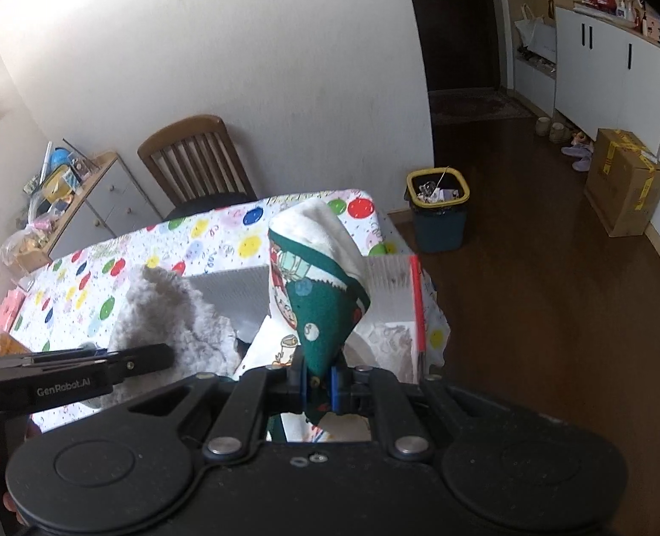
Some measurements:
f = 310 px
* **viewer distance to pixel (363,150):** 3.9 feet
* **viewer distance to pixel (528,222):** 4.2 feet
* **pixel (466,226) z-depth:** 4.5 feet
